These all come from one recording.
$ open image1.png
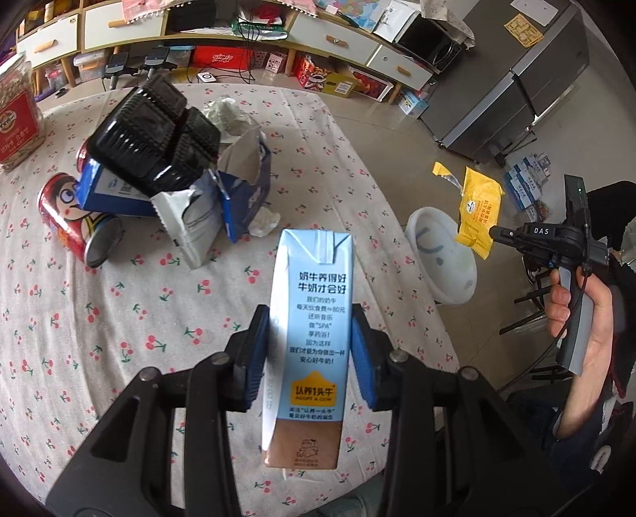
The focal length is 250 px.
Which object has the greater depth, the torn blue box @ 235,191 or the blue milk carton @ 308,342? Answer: The torn blue box is farther.
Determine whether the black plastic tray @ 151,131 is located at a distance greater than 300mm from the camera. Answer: no
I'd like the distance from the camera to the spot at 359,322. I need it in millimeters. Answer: 97mm.
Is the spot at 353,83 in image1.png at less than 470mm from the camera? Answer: no
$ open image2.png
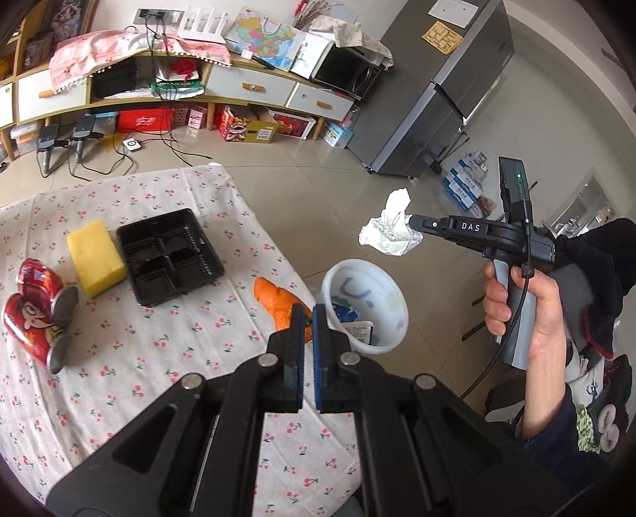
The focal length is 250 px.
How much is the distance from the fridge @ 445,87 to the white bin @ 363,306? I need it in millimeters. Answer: About 1484mm.
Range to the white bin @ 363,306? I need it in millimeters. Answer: Roughly 539mm.
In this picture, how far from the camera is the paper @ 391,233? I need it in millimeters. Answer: 288mm, roughly.
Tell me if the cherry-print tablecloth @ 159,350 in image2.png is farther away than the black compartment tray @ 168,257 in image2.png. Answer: no
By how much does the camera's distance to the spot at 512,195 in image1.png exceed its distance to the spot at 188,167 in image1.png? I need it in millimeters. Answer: 1903mm farther.
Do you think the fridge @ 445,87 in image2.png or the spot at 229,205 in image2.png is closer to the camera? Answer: Closer: the spot at 229,205 in image2.png
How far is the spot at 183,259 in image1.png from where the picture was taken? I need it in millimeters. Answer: The depth is 186mm.
